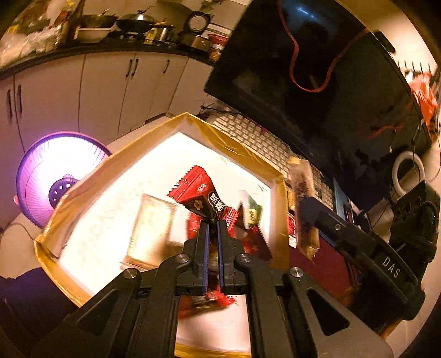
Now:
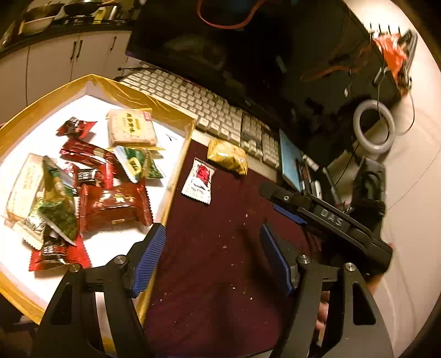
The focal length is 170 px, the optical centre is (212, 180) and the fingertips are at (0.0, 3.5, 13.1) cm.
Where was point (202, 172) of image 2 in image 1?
[290, 222]
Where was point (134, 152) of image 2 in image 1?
[255, 207]
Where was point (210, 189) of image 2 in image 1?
[295, 236]
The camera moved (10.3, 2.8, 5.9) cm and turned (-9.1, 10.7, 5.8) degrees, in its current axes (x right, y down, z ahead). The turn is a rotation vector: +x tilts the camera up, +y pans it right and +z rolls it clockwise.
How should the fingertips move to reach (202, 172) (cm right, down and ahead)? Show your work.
In image 1: (290, 222)
Lens distortion: too large to triangulate
Depth: about 24.7 cm
Right of the camera = (x - centre x) * depth / focal length = (202 - 212) * 24.7 / 170 = -1.5 cm
Down from the camera = (y - centre y) * depth / focal length = (172 - 180) * 24.7 / 170 = -1.2 cm
From the fingertips = (right, down, depth) - fingertips = (-1.5, -1.2, 24.7) - (0.0, 3.5, 13.1) = (-1.5, -4.7, 11.6) cm
Between the fingers? no
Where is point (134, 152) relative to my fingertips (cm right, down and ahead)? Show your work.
In image 1: (255, 207)
Lens distortion: too large to triangulate
Depth: about 17.1 cm
Right of the camera: about -8.6 cm
Down from the camera: about -3.1 cm
From the fingertips = (right, down, depth) - fingertips = (-8.6, -3.1, 17.1) - (0.0, 3.5, 13.1) = (-8.6, -6.6, 4.0) cm
Between the fingers? no
